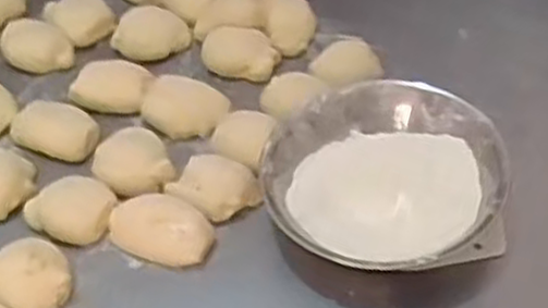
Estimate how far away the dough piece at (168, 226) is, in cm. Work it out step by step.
Endpoints: (111, 212), (212, 244)
Physical size ~ 8.6 cm
Size in pixels = sqrt((212 - 111)**2 + (244 - 212)**2) = 106 px
Focal length ~ 840 px
Depth = focal length * physical size / size in pixels = 840 * 8.6 / 106 = 68.2 cm
